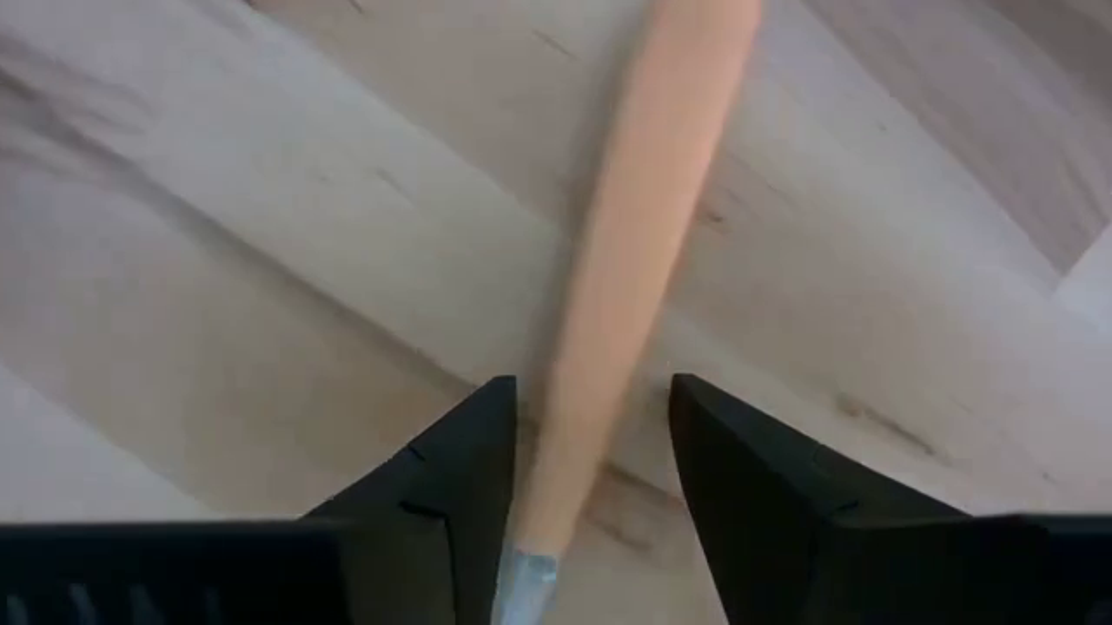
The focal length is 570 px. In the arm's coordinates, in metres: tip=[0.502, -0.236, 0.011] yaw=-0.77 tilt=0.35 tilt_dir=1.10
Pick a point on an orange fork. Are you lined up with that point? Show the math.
Orange fork: pixel (643, 226)
Going straight down, the gripper lands at: (608, 401)
Error right in the picture: about 0.007 m
Error up in the picture: about 0.033 m
Picture right, in the arm's axes = (cos(yaw), sin(yaw)) = (cos(-0.77), sin(-0.77)) = (0.718, -0.696)
Picture up, in the arm's axes = (-sin(yaw), cos(yaw)) = (0.696, 0.718)
Move = error right * picture right + error up * picture up = 0.007 * (0.718, -0.696) + 0.033 * (0.696, 0.718) = (0.028, 0.019) m
Goal = tip + move = (0.502, -0.236) + (0.028, 0.019) = (0.530, -0.217) m
Length of the move = sqrt(0.028^2 + 0.019^2) = 0.034 m
Lined up (within 0.02 m)? 0.034 >= 0.02, so no
